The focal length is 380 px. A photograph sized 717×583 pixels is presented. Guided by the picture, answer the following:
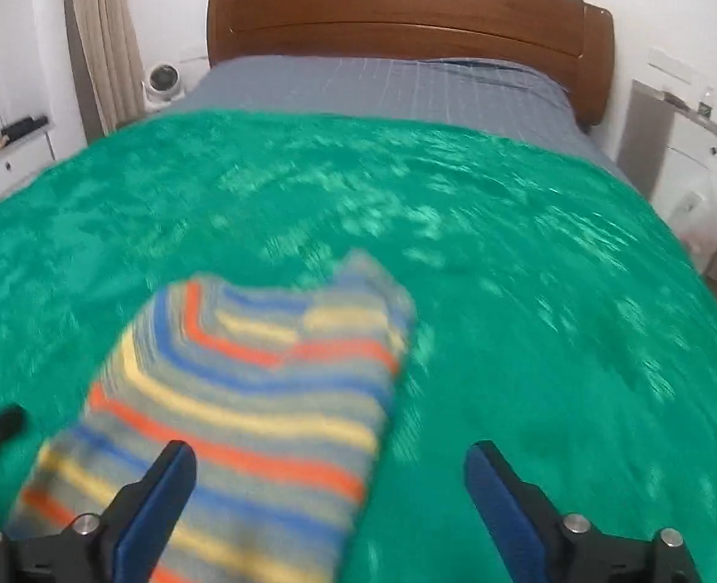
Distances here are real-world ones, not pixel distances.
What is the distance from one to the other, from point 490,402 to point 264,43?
1780mm

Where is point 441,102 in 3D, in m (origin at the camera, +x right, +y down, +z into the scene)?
(0.260, -0.580, 1.030)

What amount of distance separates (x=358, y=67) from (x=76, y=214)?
3.709ft

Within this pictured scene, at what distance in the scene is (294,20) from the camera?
1345 millimetres

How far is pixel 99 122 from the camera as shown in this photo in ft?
5.522

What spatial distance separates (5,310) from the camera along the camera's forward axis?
0.290m

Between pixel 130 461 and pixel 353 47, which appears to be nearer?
pixel 130 461

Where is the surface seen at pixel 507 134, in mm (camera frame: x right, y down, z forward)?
(403, -433, 900)

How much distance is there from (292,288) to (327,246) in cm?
7.2

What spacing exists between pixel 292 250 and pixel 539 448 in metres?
0.281

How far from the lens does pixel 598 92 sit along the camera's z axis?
116.5 cm

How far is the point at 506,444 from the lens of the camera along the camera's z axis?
20.4 cm

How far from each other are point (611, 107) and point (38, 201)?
6.679ft

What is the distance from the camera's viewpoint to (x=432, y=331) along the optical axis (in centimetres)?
28.2

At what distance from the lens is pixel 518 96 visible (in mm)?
1080

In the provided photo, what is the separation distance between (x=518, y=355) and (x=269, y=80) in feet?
4.370

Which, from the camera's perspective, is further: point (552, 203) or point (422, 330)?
point (552, 203)

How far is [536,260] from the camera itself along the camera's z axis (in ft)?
1.224

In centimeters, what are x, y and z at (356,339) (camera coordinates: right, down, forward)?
(-0.1, 3.1, 24.4)

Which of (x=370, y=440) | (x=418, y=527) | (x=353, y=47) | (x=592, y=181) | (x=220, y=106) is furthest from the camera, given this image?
(x=353, y=47)

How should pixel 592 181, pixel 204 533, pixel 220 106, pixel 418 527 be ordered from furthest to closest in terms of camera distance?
pixel 220 106 → pixel 592 181 → pixel 418 527 → pixel 204 533

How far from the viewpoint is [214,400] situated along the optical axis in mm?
215

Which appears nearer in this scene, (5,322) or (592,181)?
(5,322)
